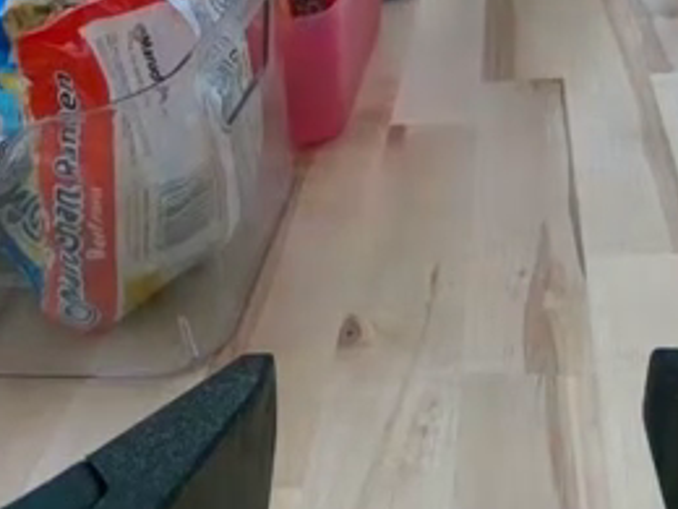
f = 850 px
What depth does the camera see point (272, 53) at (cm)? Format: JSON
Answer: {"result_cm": 33.6}
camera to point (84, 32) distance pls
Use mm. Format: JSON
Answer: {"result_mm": 242}
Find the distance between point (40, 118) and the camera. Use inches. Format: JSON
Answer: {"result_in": 10.0}
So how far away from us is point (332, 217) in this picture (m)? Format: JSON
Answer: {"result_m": 0.363}
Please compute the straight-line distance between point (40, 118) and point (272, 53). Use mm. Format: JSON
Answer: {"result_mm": 110}
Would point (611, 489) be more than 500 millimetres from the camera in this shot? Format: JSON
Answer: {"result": false}
